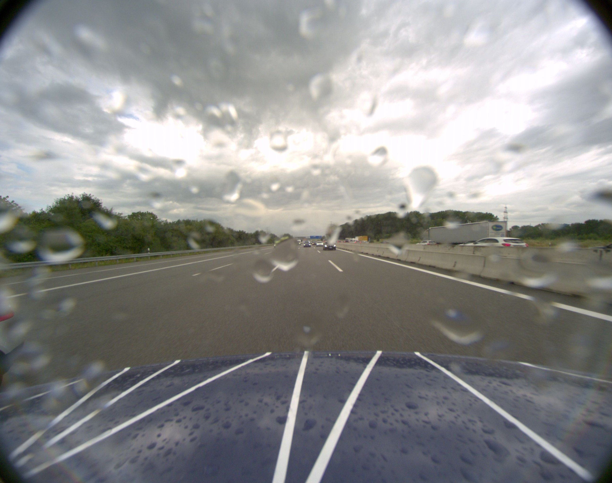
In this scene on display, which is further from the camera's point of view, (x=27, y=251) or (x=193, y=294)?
(x=27, y=251)

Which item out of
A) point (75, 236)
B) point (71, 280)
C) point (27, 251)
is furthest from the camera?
point (75, 236)

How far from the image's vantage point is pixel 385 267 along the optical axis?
40.5 feet

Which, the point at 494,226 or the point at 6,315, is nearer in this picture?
the point at 6,315

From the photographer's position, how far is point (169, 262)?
2006 cm

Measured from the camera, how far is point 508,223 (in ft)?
92.5

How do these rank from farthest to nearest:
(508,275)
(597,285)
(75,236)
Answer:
(75,236)
(508,275)
(597,285)

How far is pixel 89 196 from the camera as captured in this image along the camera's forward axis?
37.1 metres

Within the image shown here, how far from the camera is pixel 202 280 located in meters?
9.75

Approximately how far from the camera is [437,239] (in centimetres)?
4011

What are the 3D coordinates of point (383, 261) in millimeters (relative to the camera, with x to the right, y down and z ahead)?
(5396, 1274, 15146)

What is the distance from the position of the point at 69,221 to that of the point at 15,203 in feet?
68.1

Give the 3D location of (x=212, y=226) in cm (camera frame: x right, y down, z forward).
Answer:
(-2553, -469, 5803)

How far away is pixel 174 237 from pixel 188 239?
2843mm

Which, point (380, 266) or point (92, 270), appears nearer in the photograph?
point (380, 266)

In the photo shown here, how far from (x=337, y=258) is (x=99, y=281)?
15.3 metres

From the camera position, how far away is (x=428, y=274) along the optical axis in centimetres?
959

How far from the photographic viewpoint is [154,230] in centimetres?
3990

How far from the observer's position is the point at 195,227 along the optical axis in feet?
177

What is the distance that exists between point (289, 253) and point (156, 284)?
812 inches

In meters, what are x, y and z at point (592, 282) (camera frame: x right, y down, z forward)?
(6.48, 0.87, 4.88)

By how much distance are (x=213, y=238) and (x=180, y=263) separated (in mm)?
42504

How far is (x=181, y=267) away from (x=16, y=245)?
18319 millimetres
